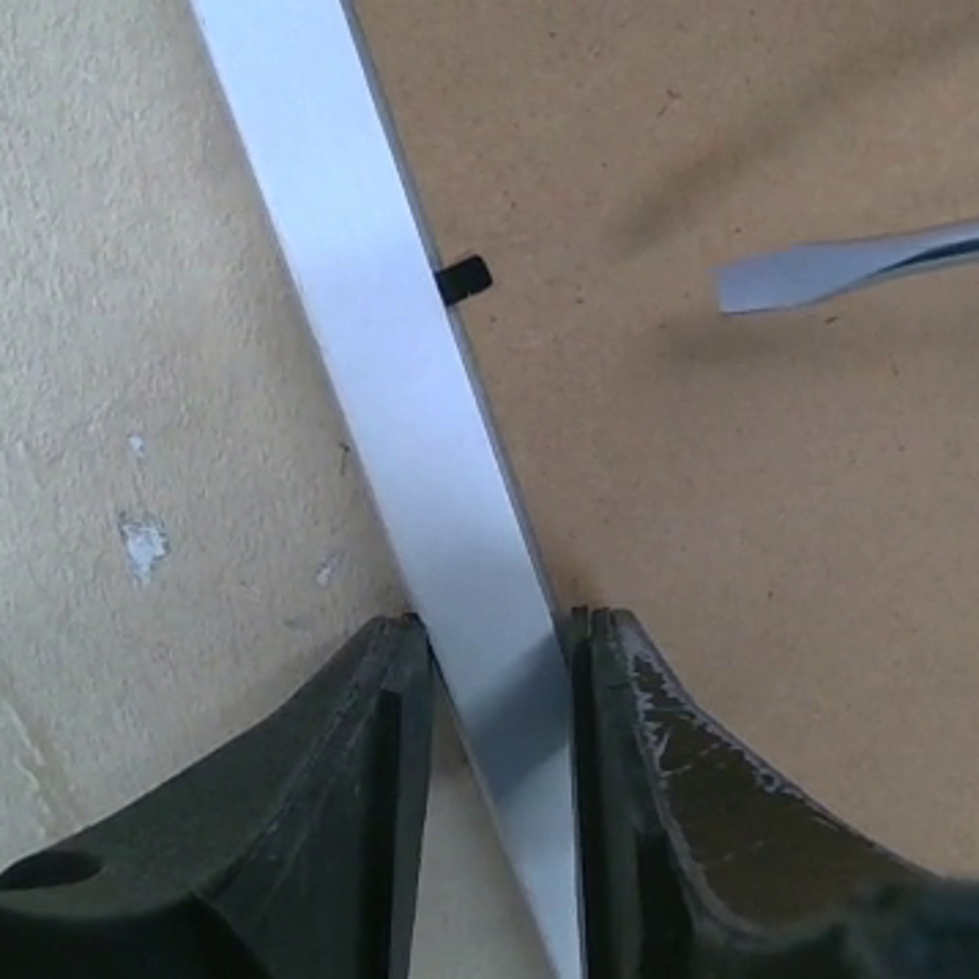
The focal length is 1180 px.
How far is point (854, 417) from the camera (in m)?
0.160
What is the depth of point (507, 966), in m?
0.168
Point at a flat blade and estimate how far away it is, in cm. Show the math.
Pixel: (799, 277)
Edges: (719, 294), (908, 250)
Apparent span = sqrt((908 - 719)^2 + (294 - 250)^2) = 194 px
Actual span: about 2.3 cm
Depth = focal length * actual span / apparent span = 1180 * 2.3 / 194 = 14.0 cm
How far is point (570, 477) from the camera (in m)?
0.150
